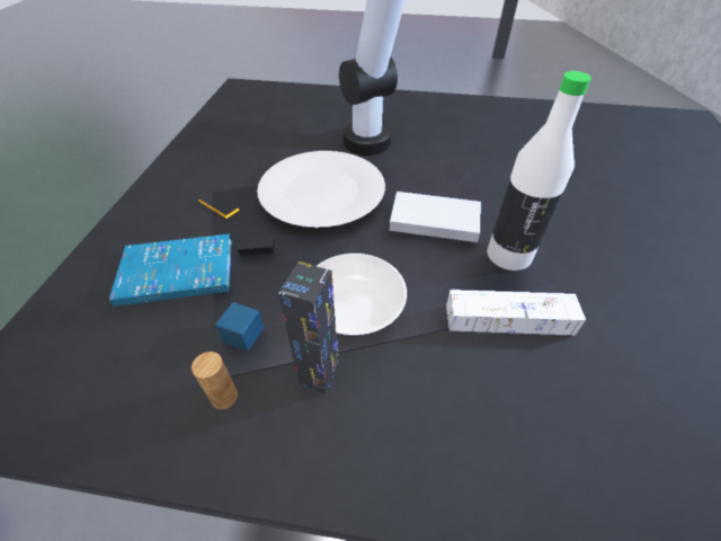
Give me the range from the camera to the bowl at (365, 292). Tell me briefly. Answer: Roughly 64.5 centimetres.
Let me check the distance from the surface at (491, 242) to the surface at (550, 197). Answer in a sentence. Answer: They're about 13.5 centimetres apart.
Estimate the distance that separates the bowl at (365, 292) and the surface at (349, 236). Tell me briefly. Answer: Roughly 13.9 centimetres.
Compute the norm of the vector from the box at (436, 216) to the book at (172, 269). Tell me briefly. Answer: Around 45.9 centimetres.
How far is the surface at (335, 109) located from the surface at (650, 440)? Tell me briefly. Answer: About 95.3 centimetres apart.
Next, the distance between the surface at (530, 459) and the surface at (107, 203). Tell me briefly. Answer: Looks like 233.6 centimetres.
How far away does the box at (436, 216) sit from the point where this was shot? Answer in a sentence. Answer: It's 73.9 centimetres away.
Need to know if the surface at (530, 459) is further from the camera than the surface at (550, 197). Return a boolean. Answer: false
